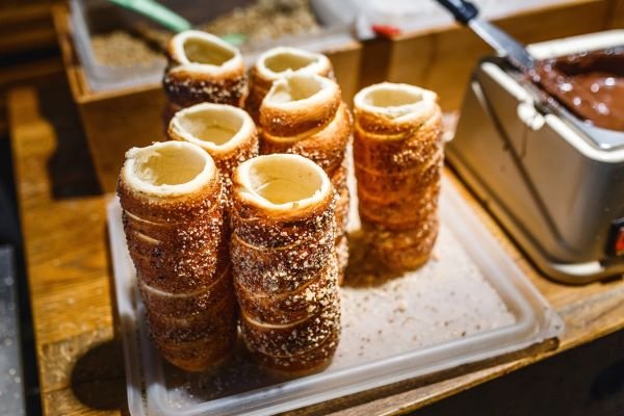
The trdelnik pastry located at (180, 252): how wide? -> roughly 5.9 centimetres
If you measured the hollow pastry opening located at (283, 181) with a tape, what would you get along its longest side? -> Somewhere around 5.7 centimetres.
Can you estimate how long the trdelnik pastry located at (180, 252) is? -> Roughly 14.3 centimetres.
